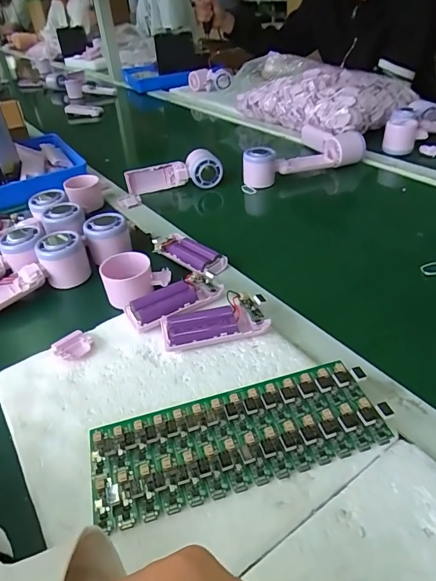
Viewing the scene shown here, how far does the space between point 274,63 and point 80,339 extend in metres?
0.89

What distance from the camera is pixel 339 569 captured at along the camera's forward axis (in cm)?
24.8

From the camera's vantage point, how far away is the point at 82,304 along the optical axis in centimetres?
52.1

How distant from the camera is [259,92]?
3.084 feet

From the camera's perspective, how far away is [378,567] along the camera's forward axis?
24.8 cm

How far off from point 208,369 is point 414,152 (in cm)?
64.0

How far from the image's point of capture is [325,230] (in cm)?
81.1

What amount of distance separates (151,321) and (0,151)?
488 millimetres

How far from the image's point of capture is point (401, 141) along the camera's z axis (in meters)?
0.76

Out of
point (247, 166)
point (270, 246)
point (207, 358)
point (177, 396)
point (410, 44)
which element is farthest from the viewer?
point (410, 44)

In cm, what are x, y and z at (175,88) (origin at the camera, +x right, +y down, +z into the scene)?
(-13.2, -63.1, 128.7)

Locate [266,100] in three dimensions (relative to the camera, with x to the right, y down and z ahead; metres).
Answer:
(0.108, -0.421, 0.915)

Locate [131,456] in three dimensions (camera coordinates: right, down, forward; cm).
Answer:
(-6.5, 12.5, 31.1)

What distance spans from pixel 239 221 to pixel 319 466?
1.722ft

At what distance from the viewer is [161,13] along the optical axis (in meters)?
1.72

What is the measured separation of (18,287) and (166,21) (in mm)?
1765

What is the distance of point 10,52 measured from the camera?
2179 millimetres

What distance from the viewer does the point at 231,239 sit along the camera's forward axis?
2.572ft

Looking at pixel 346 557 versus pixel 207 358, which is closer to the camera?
pixel 346 557

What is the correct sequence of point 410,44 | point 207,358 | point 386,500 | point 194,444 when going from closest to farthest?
point 386,500, point 194,444, point 207,358, point 410,44

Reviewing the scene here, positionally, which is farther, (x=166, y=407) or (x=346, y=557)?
(x=166, y=407)

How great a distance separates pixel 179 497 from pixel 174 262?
0.31 metres
